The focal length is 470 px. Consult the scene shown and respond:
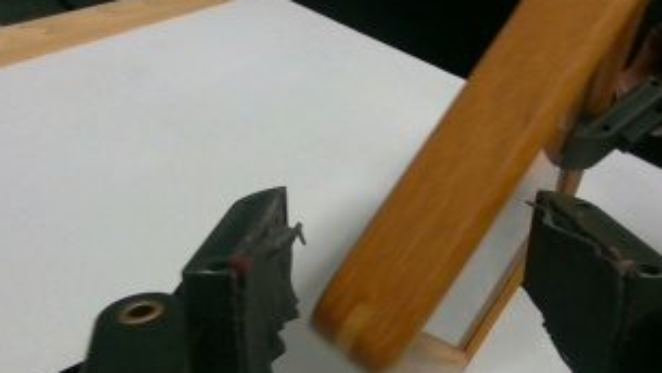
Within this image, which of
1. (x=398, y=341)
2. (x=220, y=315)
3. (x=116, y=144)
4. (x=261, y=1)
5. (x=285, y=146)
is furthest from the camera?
(x=261, y=1)

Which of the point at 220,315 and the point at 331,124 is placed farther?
the point at 331,124

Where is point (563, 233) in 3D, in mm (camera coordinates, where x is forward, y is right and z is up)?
(81, 42, -8)

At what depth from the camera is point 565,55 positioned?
10.8 cm

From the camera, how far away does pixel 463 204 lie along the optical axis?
0.288 feet

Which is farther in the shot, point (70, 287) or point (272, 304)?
point (70, 287)

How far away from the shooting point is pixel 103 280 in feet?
0.806

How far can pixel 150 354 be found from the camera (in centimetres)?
6.2

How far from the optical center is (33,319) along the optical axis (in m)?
0.223

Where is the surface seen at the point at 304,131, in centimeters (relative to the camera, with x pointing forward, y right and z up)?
(38.4, -2.0, 4.4)

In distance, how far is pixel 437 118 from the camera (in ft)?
1.460

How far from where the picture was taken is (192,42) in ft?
1.501

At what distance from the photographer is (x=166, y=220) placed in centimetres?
28.4

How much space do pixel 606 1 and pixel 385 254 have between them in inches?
3.25

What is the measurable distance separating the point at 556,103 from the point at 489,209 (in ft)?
0.100

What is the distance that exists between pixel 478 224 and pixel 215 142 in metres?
0.283

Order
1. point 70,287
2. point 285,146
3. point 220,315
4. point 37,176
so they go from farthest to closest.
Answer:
point 285,146 > point 37,176 > point 70,287 > point 220,315

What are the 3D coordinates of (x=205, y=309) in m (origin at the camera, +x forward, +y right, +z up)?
(0.074, -0.019, -0.019)

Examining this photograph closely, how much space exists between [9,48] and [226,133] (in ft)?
0.704

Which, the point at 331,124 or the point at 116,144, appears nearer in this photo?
the point at 116,144

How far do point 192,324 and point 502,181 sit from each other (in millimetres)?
60

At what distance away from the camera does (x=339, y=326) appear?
10.2 centimetres

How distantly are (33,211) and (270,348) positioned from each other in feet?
0.791
